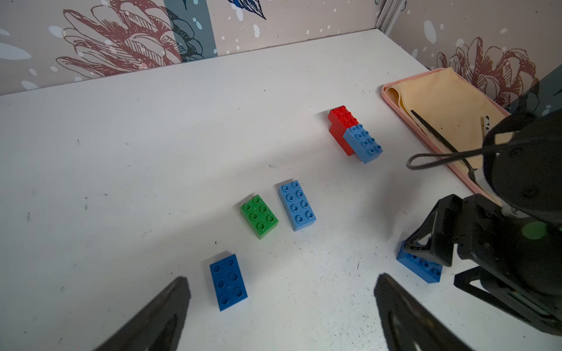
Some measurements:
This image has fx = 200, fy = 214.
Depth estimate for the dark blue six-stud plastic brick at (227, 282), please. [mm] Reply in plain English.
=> Measured from the camera, the dark blue six-stud plastic brick at (227, 282) is 228 mm away.
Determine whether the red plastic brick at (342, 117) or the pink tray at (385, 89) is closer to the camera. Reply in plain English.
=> Of the red plastic brick at (342, 117) and the pink tray at (385, 89), nearest the camera position is the red plastic brick.
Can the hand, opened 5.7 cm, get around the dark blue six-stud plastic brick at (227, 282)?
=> yes
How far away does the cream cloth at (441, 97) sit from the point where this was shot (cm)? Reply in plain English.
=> The cream cloth at (441, 97) sits 48 cm from the camera.
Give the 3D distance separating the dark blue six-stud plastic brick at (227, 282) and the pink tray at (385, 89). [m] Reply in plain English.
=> The distance of the dark blue six-stud plastic brick at (227, 282) from the pink tray at (385, 89) is about 0.48 m.
